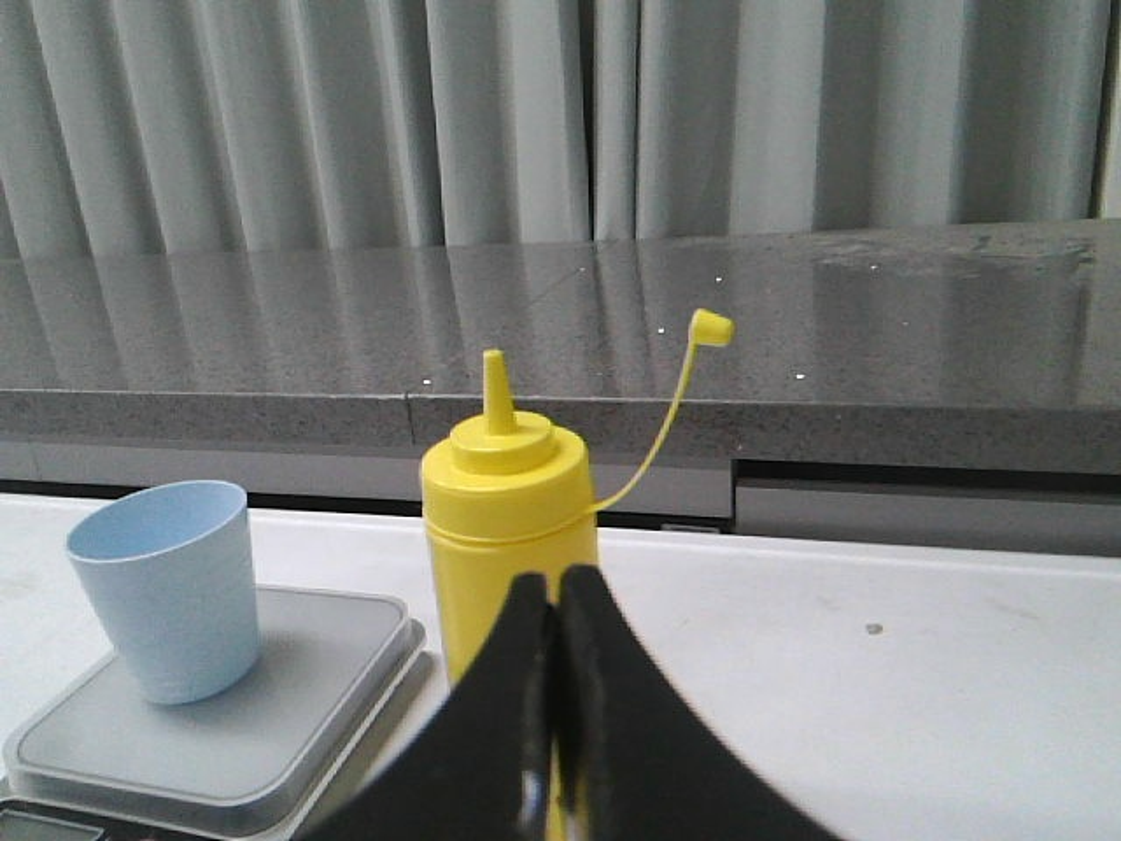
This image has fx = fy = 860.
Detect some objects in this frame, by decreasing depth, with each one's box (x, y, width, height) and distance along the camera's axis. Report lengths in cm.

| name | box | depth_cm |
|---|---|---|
| gray kitchen scale | [0, 587, 427, 254] | 41.2 |
| light blue cup | [67, 480, 192, 224] | 36.8 |

